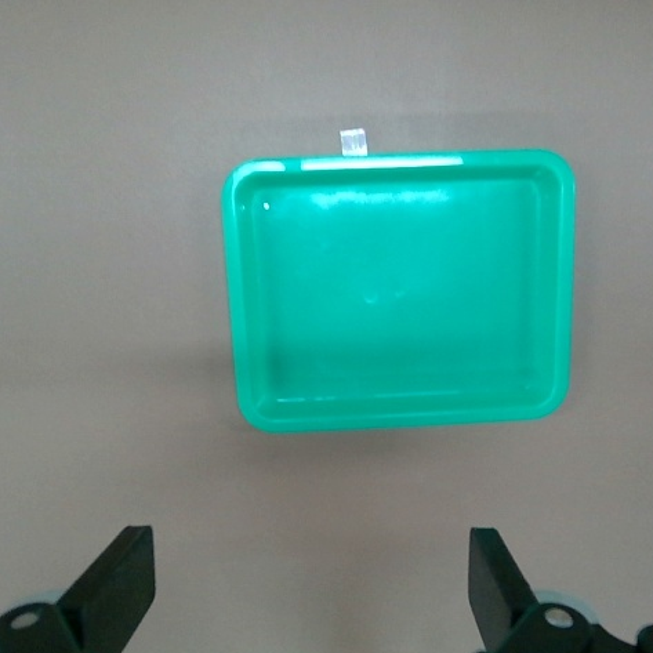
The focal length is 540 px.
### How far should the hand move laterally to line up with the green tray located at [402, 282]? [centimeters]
About 6.6cm right.

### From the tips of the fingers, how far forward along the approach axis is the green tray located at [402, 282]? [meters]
0.383m along the approach axis.

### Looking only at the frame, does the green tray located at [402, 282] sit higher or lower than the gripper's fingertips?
The green tray located at [402, 282] is higher in the frame.

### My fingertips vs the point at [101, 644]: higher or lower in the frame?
The fingertips are higher in the frame.

